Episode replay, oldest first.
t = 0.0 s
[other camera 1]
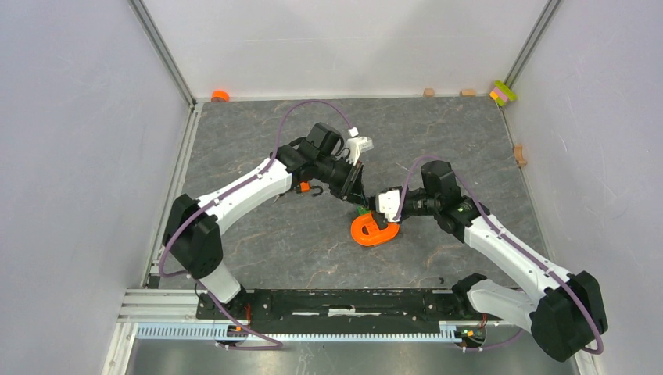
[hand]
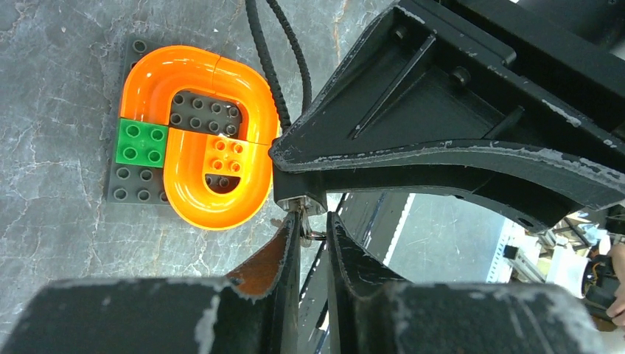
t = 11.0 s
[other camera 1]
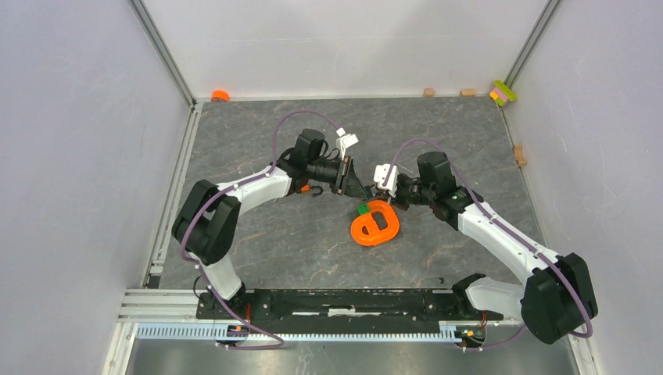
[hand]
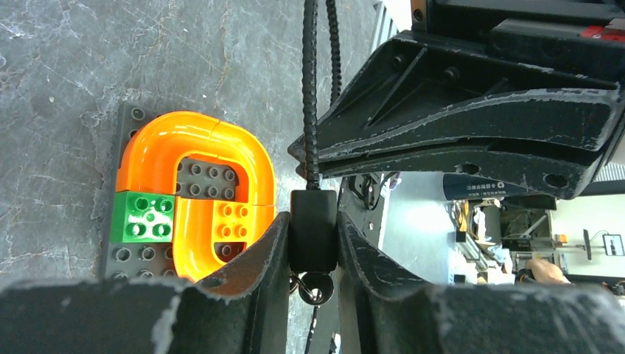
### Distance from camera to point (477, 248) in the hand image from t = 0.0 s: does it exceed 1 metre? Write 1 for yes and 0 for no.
0

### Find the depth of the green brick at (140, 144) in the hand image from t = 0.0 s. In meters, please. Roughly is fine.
~0.23 metres

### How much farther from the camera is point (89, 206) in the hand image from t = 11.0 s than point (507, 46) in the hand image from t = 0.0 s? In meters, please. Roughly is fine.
0.10 metres

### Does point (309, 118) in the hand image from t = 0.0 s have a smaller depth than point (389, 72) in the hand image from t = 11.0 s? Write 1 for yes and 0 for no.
1

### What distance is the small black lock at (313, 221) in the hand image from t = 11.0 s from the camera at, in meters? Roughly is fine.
~0.13 metres

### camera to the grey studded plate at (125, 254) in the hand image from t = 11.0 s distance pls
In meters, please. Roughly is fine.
~0.21 metres

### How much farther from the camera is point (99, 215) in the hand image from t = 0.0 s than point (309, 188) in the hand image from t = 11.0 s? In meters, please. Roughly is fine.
0.11 metres

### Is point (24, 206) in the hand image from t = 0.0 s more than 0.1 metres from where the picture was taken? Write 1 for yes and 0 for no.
1

